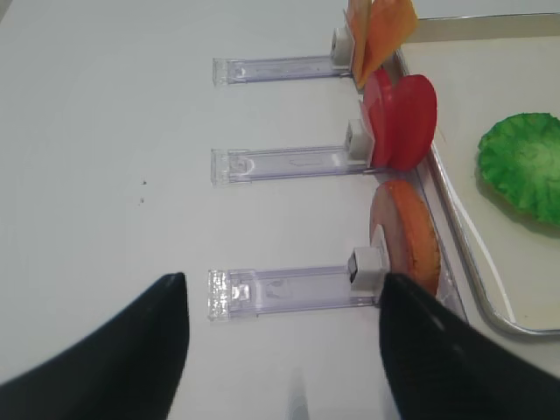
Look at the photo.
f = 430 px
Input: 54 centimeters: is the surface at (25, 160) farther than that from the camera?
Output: No
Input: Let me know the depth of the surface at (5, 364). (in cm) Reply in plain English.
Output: It's about 30.4 centimeters away.
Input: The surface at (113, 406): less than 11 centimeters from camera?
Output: Yes
